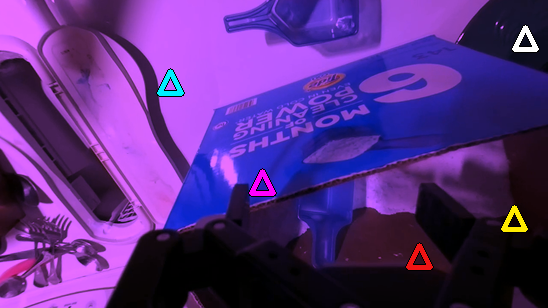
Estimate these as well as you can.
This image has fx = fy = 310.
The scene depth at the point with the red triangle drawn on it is 12.0 in.
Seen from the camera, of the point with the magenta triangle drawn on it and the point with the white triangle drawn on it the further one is the point with the white triangle drawn on it.
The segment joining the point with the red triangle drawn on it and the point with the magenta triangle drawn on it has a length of 7.6 in.
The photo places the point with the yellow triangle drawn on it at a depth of 11.8 in.
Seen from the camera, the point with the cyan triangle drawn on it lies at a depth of 15.7 in.
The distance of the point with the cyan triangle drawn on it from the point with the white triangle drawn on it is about 16.9 in.
